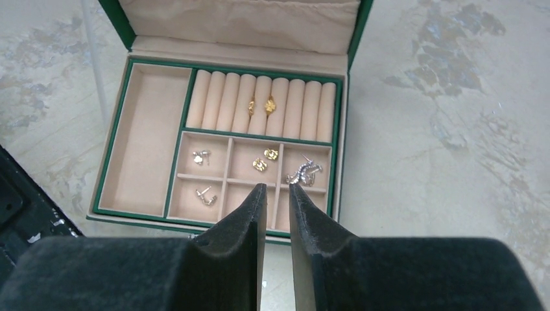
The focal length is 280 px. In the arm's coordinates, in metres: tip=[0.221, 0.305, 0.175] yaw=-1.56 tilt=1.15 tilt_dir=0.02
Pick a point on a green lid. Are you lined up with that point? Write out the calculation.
Green lid: at (124, 32)
Spot straight below the gripper: (280, 207)
Error right in the image ≈ -0.152 m
Error up in the image ≈ 0.167 m
Image right, in the arm's axes = (cos(yaw), sin(yaw)) = (cos(-1.56), sin(-1.56)) = (0.011, -1.000)
Image up, in the arm's axes = (-sin(yaw), cos(yaw)) = (1.000, 0.011)
Move = error right · image right + error up · image up = -0.152 · (0.011, -1.000) + 0.167 · (1.000, 0.011) = (0.165, 0.154) m
Goal = tip + move = (0.221, 0.305) + (0.165, 0.154) = (0.386, 0.459) m
Distance to move = √(0.165² + 0.154²) = 0.226 m
Lined up (within 0.02 m)? 0.226 ≥ 0.02, so no
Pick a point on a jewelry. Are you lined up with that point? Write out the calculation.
Jewelry: at (260, 165)
Spot straight below the gripper: (280, 207)
Error right in the image ≈ -0.020 m
Error up in the image ≈ 0.040 m
Image right, in the arm's axes = (cos(yaw), sin(yaw)) = (cos(-1.56), sin(-1.56)) = (0.011, -1.000)
Image up, in the arm's axes = (-sin(yaw), cos(yaw)) = (1.000, 0.011)
Move = error right · image right + error up · image up = -0.020 · (0.011, -1.000) + 0.040 · (1.000, 0.011) = (0.040, 0.020) m
Goal = tip + move = (0.221, 0.305) + (0.040, 0.020) = (0.261, 0.325) m
Distance to move = √(0.040² + 0.020²) = 0.045 m
Lined up (within 0.02 m)? 0.045 ≥ 0.02, so no
